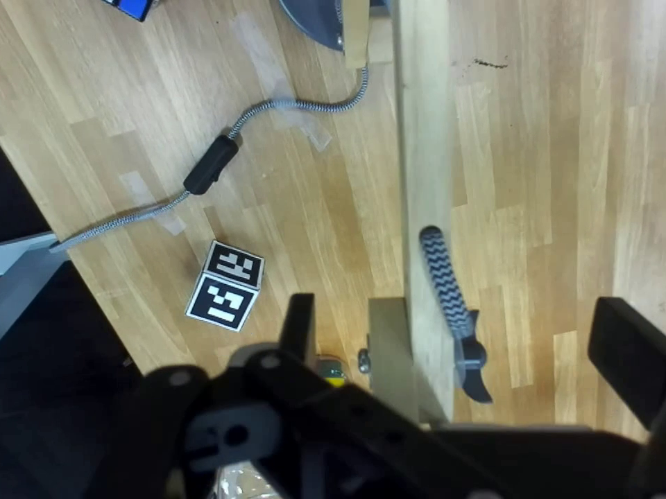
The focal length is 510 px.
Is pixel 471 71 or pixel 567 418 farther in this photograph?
pixel 567 418

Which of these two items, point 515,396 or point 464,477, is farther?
point 515,396

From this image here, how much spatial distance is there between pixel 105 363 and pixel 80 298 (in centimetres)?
23.9

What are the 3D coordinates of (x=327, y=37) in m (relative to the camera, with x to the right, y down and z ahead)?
(-0.004, -0.159, 0.384)

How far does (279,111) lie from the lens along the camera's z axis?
0.427 m

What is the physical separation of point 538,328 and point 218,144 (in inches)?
15.41

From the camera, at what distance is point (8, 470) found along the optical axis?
1.780 m

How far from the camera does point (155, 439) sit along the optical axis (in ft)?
0.300

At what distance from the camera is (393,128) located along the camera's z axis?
43.5 cm

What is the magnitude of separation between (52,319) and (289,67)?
4.304ft

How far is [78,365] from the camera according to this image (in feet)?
5.035

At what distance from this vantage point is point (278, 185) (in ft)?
1.521

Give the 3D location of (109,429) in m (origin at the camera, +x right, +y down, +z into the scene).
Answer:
(-0.718, 0.581, 1.685)

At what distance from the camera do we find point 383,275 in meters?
0.518

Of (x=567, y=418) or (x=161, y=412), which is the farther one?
(x=567, y=418)

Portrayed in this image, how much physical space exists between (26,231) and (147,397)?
56.54 inches

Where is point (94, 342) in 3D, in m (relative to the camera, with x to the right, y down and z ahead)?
(-0.675, 0.264, 1.490)

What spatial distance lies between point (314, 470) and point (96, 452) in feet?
6.328

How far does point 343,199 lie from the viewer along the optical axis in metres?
0.471

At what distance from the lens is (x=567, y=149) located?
1.461ft

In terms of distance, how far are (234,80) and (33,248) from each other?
1.155 m

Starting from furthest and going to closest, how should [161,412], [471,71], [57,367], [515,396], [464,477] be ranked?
[57,367] > [515,396] > [471,71] > [161,412] > [464,477]

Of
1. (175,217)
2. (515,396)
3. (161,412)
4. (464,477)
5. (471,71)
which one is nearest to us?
(464,477)
